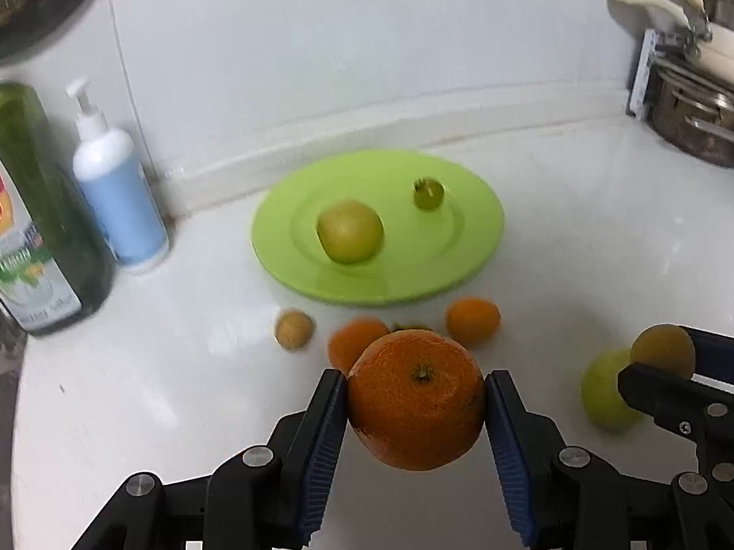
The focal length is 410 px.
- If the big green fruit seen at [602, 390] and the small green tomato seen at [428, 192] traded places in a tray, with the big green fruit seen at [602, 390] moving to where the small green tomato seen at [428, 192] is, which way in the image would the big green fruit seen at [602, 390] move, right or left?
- left
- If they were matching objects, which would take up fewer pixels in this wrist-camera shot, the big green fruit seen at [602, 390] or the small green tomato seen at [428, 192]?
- the small green tomato
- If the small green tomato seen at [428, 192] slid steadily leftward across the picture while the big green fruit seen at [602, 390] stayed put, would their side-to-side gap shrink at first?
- no
